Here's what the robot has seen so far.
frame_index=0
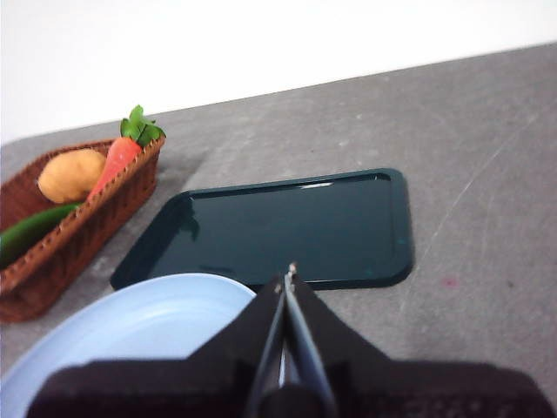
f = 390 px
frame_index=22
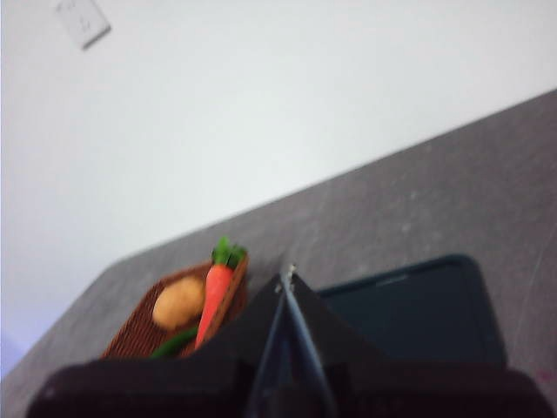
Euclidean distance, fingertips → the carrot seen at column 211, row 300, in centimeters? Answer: About 40.7 cm.
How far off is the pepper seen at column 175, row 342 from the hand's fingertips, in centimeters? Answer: I estimate 44.8 cm.
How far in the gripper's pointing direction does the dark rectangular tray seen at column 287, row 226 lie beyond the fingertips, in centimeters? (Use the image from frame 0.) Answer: About 23.4 cm.
